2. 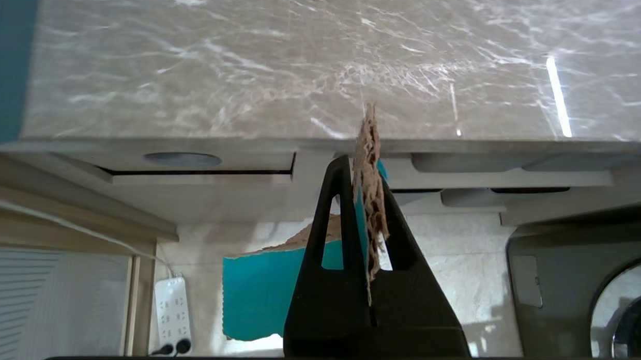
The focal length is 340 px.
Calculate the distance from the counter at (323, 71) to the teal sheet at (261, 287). 254 mm.
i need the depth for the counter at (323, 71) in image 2 328 mm.
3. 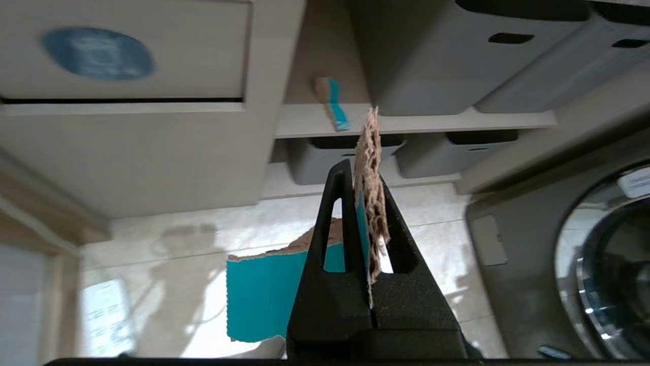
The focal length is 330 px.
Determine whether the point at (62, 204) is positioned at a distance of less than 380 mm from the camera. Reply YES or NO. NO.
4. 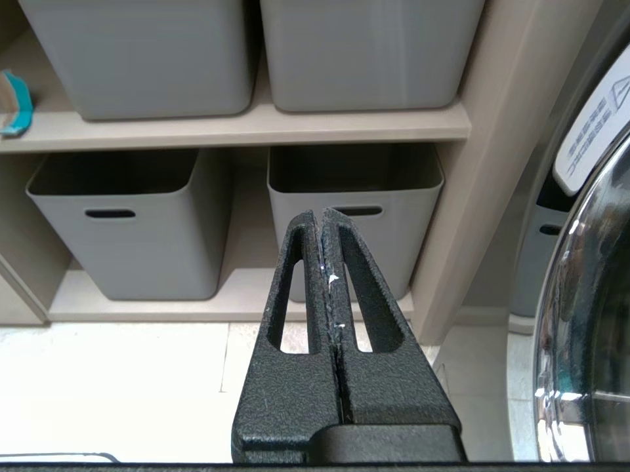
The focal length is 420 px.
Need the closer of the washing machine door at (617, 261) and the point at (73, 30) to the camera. The washing machine door at (617, 261).
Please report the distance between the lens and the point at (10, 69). 648 mm.
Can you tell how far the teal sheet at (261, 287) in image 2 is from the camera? 121 mm.
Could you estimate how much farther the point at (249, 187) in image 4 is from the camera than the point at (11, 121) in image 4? 522 mm.
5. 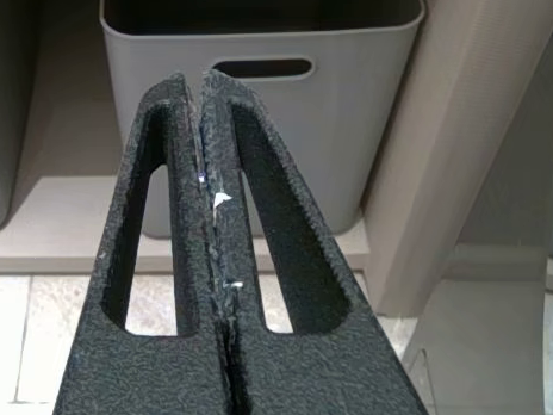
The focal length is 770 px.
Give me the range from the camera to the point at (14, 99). 819 mm.
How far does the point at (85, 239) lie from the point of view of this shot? 827 mm.
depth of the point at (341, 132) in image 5 713 mm.
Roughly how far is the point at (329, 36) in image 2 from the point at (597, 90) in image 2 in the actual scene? 297 mm.
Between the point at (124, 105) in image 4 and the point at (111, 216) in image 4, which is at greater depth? The point at (111, 216) in image 4.
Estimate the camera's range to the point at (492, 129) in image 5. 622 mm.
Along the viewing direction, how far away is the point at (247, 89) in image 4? 531 mm.
